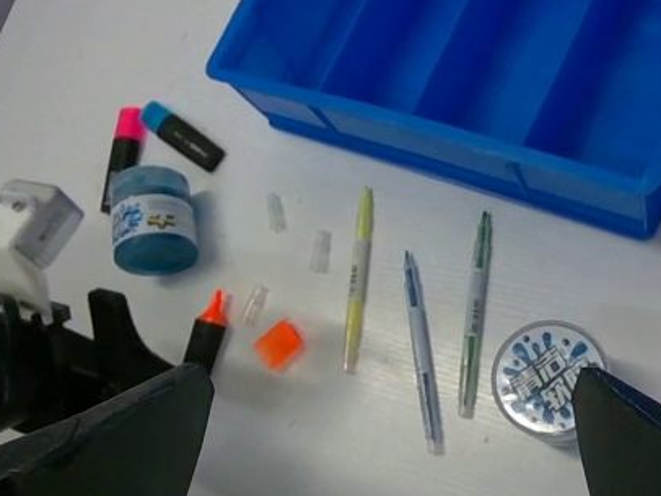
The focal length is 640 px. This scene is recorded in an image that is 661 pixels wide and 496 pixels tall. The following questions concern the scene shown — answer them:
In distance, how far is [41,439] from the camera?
10.2 cm

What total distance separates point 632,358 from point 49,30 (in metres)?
0.719

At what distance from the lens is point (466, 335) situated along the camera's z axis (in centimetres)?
42.0

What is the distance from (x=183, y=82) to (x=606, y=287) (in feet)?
1.460

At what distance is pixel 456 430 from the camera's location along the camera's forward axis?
0.405 metres

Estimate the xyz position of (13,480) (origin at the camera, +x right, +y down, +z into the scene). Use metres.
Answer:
(-0.040, 0.030, 0.084)

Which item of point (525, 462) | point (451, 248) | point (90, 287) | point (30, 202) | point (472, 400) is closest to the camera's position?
point (30, 202)

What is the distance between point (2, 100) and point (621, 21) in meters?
0.662

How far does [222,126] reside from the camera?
1.977ft

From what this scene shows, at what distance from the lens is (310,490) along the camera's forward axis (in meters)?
0.441

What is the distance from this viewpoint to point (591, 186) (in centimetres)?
35.9

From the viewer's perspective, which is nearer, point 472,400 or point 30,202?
point 30,202

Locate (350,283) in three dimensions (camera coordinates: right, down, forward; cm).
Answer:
(1.6, 2.7, 48.1)

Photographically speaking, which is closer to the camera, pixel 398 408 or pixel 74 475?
pixel 74 475

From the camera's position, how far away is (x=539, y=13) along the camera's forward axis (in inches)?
18.91

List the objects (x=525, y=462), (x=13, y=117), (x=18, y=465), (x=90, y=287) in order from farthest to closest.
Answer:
(x=13, y=117), (x=90, y=287), (x=525, y=462), (x=18, y=465)

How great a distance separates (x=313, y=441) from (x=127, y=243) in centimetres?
21.1

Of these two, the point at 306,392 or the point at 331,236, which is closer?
the point at 306,392

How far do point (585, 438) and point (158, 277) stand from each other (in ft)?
1.605

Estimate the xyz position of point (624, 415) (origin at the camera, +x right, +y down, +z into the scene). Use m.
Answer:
(0.052, 0.030, 0.106)

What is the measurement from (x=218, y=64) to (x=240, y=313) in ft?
0.628

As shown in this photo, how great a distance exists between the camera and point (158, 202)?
529 mm

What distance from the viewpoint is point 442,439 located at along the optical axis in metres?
0.408
